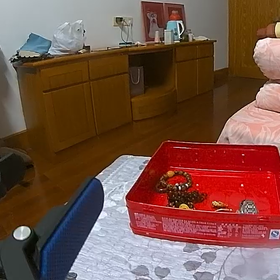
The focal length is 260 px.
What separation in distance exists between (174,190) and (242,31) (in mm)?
3899

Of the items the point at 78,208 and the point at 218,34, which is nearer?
the point at 78,208

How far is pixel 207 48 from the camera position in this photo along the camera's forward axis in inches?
107.44

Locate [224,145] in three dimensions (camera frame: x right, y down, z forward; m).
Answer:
(0.177, 0.013, 0.529)

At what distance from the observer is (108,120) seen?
6.547 feet

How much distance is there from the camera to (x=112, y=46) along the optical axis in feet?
7.858

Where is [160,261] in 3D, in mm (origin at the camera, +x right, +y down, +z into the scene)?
(21, 176, 348)

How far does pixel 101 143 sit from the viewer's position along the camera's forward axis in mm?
1931

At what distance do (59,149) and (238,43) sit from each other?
330.5 centimetres

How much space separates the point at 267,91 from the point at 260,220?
821 mm

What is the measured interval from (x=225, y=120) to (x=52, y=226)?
7.346 ft

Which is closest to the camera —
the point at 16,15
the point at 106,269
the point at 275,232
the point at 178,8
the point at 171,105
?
the point at 275,232

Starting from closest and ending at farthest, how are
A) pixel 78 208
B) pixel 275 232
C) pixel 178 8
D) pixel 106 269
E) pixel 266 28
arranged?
pixel 78 208, pixel 275 232, pixel 106 269, pixel 266 28, pixel 178 8

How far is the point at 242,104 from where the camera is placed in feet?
8.190

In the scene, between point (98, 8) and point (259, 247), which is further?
point (98, 8)

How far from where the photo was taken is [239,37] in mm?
3679

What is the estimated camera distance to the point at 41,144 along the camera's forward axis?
71.89 inches

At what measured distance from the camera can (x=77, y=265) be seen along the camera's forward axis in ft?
1.150

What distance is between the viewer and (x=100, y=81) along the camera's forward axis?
1848mm

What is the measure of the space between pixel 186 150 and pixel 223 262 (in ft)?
0.917

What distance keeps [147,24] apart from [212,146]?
2.424 m

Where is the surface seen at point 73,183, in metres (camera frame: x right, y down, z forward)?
(-0.408, 0.259, 1.516)

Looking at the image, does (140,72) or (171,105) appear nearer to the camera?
(140,72)
